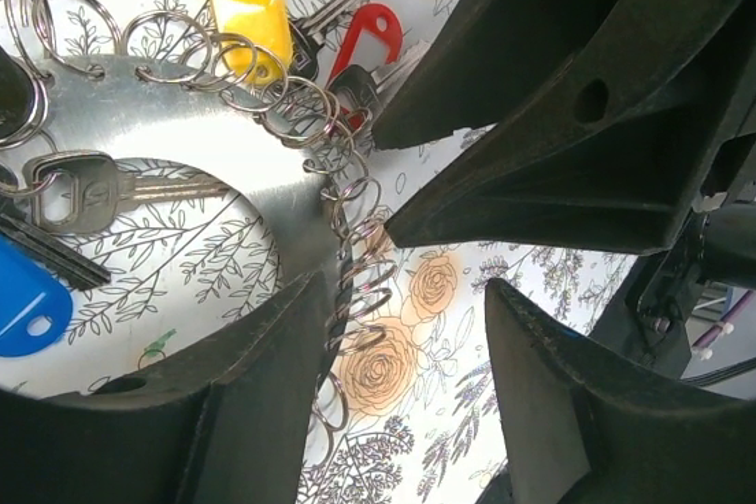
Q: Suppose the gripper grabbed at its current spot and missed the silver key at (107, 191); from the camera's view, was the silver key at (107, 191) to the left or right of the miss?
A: Left
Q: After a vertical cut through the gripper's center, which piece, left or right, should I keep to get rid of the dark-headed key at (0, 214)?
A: Right
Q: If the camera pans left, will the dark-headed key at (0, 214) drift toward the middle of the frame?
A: Yes
